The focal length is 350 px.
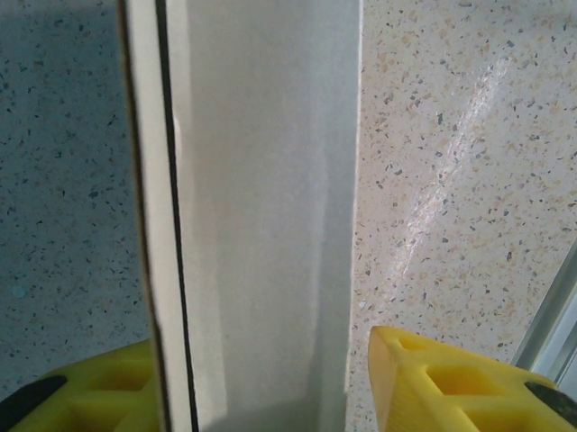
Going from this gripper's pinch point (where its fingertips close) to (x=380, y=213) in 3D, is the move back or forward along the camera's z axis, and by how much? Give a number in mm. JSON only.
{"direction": "forward", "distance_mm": 95}

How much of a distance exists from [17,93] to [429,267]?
9.19 inches

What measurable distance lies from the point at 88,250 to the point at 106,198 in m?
0.03

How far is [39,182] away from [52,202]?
0.040 ft

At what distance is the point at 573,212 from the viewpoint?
0.617ft

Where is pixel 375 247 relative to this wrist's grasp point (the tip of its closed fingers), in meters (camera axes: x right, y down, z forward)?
(0.046, -0.017, 0.098)

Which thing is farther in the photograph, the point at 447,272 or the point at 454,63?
the point at 447,272

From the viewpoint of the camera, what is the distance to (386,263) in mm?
193

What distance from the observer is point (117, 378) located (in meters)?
0.07

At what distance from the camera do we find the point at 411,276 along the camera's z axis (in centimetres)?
19.4

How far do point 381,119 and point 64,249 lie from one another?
18.3cm

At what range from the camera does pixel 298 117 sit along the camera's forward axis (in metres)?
0.05

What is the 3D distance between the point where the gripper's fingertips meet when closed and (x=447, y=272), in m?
0.13

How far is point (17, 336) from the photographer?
0.20 metres

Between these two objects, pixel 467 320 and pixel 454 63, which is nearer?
pixel 454 63

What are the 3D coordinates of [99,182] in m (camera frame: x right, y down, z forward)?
(-0.099, -0.018, 0.183)

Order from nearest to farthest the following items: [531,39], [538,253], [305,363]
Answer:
[305,363], [531,39], [538,253]

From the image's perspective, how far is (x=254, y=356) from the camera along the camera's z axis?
6.0 centimetres

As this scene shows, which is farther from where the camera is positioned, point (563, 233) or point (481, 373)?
point (563, 233)

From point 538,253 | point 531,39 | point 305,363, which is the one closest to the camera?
point 305,363

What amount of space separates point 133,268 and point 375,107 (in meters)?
0.15

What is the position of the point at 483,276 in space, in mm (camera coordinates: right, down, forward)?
(109, 34, 194)

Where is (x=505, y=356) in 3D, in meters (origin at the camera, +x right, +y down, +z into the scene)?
(0.127, 0.083, 0.204)

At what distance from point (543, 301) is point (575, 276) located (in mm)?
22

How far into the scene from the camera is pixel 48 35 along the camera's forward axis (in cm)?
17.0

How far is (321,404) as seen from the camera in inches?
2.54

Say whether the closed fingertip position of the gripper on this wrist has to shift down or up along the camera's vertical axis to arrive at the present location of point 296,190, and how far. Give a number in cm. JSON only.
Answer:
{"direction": "up", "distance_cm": 3.8}
